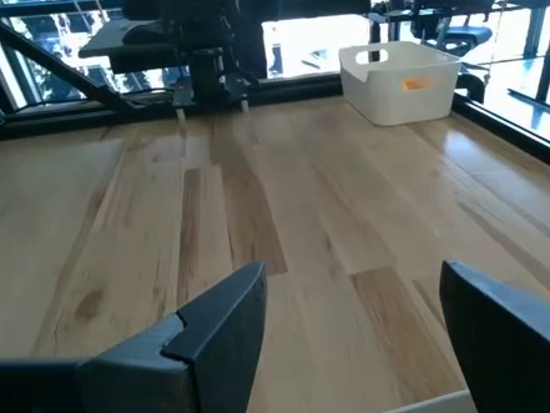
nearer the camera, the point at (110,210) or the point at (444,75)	the point at (110,210)
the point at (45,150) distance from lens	62.1 cm
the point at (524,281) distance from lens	28.7 cm
